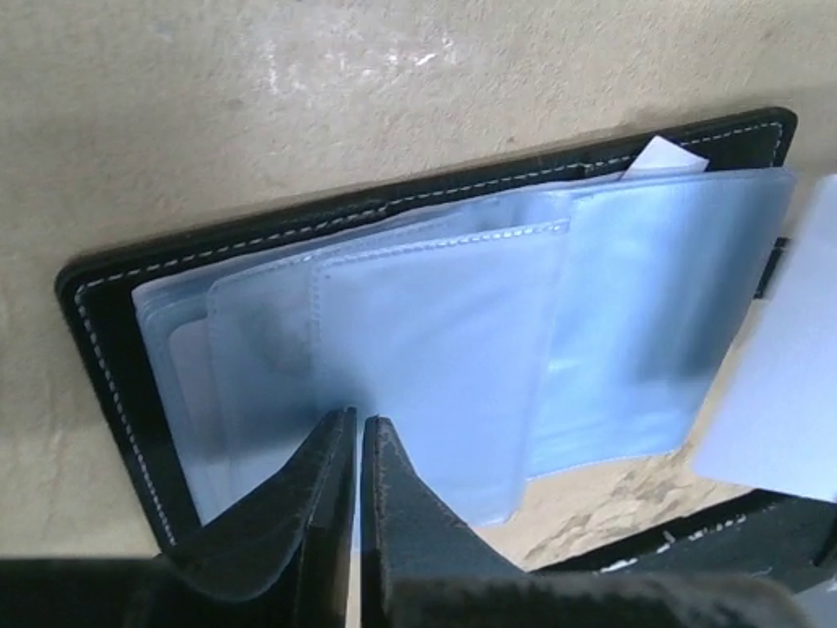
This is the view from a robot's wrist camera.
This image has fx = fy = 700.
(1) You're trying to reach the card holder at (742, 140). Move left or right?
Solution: right
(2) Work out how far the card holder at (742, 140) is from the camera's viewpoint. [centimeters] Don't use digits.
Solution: sixteen centimetres
